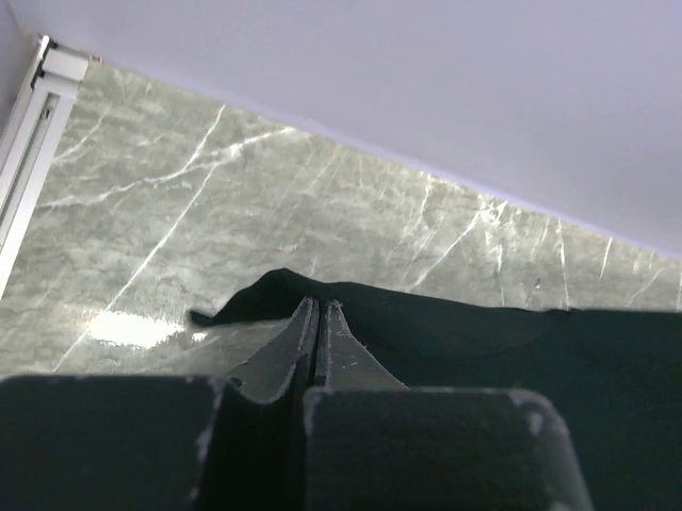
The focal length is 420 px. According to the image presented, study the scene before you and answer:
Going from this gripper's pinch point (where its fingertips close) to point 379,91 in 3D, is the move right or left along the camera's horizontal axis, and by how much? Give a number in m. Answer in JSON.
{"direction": "right", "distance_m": 0.041}

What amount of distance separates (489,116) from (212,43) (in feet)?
0.804

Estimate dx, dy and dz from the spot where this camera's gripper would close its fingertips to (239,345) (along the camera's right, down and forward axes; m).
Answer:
(-0.079, 0.057, 0.205)

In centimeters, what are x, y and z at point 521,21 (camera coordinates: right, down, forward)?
(12.1, -15.8, 27.5)

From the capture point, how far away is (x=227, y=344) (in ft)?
1.153

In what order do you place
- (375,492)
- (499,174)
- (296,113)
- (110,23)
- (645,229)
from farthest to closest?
1. (645,229)
2. (499,174)
3. (296,113)
4. (110,23)
5. (375,492)

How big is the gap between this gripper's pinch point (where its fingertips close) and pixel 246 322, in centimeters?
22.6

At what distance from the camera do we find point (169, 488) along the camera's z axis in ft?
0.097

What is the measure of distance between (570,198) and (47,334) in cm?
53.8

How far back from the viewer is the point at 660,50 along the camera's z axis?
280 mm

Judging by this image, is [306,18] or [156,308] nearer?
[306,18]

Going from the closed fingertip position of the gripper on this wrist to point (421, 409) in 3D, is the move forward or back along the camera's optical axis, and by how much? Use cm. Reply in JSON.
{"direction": "back", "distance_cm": 11.7}

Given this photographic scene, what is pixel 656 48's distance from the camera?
27.9 centimetres

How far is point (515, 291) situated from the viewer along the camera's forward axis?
1.558 ft

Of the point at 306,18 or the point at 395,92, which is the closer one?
the point at 306,18

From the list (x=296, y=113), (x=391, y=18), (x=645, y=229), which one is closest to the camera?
(x=391, y=18)

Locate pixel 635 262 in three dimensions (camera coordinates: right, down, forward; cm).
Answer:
(40.3, 0.6, 56.1)

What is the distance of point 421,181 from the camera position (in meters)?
0.457

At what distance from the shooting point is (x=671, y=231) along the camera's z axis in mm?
530

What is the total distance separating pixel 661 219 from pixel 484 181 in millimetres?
231

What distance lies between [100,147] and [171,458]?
381 mm

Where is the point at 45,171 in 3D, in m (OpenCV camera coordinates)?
(-0.234, -0.069, 0.328)

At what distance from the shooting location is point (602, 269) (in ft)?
1.753

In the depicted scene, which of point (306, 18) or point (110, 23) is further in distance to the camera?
point (110, 23)

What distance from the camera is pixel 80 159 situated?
337 mm

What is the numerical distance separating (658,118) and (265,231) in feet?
1.133

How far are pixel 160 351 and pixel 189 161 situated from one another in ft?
0.544
